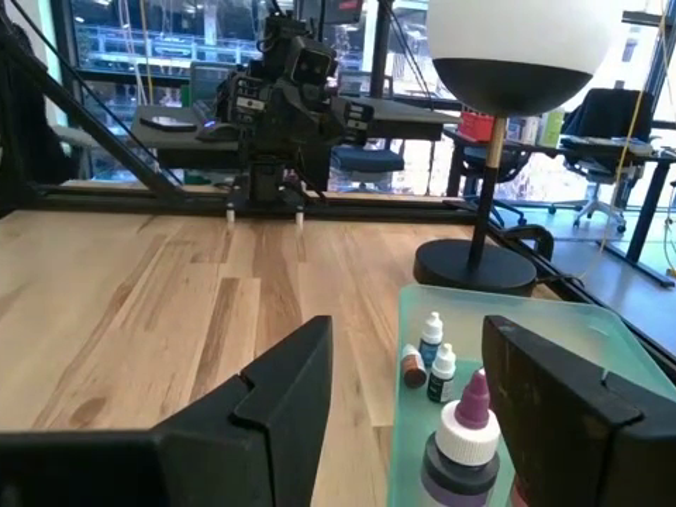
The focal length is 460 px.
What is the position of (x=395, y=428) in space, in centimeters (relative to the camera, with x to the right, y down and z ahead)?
(4.1, 12.6, 32.5)

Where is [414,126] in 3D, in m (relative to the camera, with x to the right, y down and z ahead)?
(0.194, -0.320, 1.139)

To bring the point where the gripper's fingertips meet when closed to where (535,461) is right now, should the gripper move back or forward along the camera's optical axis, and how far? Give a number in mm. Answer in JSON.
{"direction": "back", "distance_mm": 30}

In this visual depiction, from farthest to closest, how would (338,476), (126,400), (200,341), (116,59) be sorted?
1. (116,59)
2. (200,341)
3. (126,400)
4. (338,476)

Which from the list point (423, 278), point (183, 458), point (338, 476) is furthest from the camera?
point (423, 278)

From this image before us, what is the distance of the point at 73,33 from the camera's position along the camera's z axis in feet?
10.21

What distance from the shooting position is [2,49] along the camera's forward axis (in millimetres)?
616

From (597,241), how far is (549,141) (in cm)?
148.3

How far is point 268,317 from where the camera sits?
0.46 meters

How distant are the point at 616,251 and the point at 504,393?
3711mm

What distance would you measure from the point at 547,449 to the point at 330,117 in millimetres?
518

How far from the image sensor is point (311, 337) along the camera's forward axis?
0.303ft

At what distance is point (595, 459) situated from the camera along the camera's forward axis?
60 mm

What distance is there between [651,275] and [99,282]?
327.5 cm

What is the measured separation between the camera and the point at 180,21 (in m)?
3.15

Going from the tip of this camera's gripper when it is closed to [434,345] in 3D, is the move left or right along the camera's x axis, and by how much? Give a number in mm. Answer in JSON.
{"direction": "right", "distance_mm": 64}

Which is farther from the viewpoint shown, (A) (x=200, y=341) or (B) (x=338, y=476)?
(A) (x=200, y=341)

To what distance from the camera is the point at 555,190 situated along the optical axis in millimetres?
3887

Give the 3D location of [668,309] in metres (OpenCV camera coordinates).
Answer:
(1.867, 0.315, 2.443)

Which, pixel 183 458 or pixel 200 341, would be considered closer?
pixel 183 458

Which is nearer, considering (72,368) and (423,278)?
(72,368)

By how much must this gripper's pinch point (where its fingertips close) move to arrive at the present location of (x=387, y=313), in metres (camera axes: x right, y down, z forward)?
(0.036, 0.045, 0.377)

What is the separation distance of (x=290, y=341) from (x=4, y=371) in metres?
0.37

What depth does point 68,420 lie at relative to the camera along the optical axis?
321 millimetres

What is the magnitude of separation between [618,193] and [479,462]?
394.5 centimetres

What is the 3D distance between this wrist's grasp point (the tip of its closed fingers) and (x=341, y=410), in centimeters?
25.6

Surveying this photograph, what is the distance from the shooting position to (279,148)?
707 millimetres
